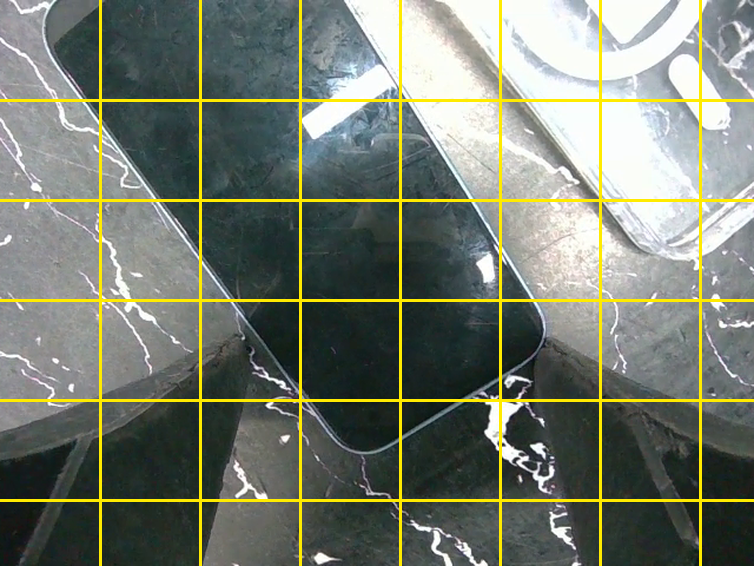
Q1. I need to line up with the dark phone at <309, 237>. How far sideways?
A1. It's 0.023 m left.

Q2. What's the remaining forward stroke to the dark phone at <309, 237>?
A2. I'd say 0.021 m.

